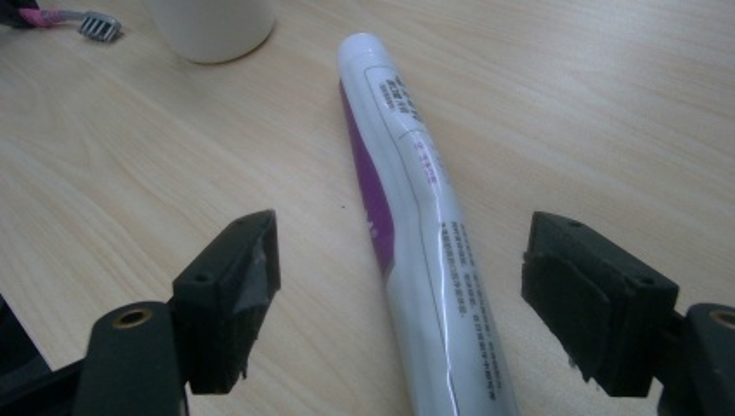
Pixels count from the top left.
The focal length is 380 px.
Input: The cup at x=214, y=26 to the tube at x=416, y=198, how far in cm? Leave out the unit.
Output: 16.6
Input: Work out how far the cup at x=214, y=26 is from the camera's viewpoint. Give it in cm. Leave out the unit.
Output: 21.4
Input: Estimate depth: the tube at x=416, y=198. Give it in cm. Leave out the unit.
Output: 13.3
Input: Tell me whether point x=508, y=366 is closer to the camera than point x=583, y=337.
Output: No.
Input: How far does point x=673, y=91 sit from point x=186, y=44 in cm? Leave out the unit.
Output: 26.5
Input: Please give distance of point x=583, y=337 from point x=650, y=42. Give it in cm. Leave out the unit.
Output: 20.6
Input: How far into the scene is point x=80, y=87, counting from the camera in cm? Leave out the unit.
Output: 24.0
